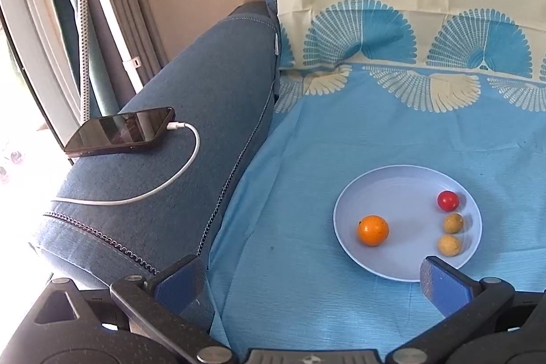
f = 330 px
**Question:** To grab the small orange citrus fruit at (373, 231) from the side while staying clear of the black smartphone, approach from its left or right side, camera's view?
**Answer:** right

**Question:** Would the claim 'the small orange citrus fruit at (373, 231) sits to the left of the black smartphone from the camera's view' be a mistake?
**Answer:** yes

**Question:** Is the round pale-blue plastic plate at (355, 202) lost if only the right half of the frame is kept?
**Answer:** no

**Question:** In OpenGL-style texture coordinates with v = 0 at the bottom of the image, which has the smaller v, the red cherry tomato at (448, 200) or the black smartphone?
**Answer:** the red cherry tomato

